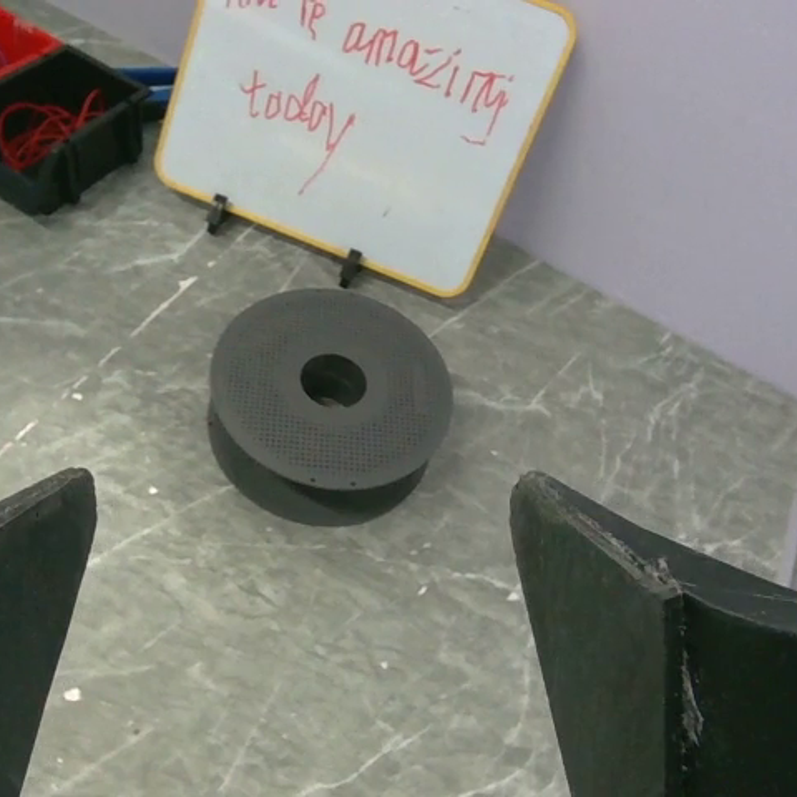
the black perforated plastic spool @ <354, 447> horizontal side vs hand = right
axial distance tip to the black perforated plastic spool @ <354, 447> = 24 cm
